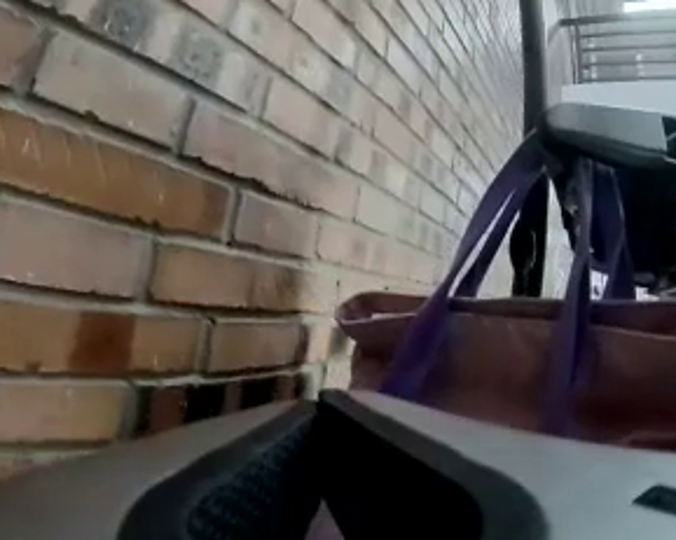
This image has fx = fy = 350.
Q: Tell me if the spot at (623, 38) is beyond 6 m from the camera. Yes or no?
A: no
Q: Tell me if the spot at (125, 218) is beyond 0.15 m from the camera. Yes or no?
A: yes
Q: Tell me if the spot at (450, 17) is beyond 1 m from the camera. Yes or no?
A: no
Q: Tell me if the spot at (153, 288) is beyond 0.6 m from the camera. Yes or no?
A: no
